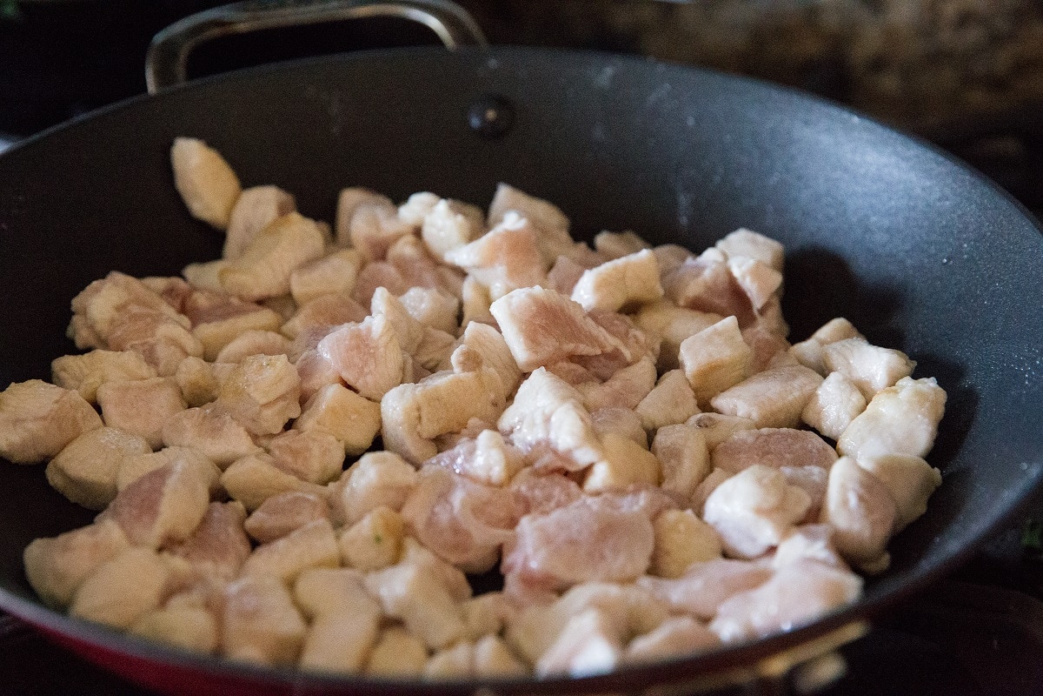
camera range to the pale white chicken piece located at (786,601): 0.39 metres
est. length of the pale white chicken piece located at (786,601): 0.04 metres
